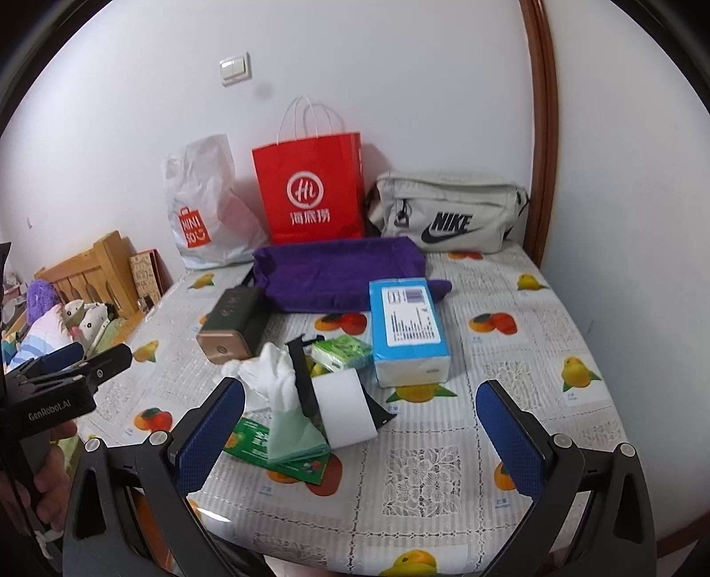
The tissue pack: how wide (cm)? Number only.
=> 8.9
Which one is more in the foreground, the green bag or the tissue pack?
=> green bag
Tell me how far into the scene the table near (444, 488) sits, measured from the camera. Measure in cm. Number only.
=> 21.7
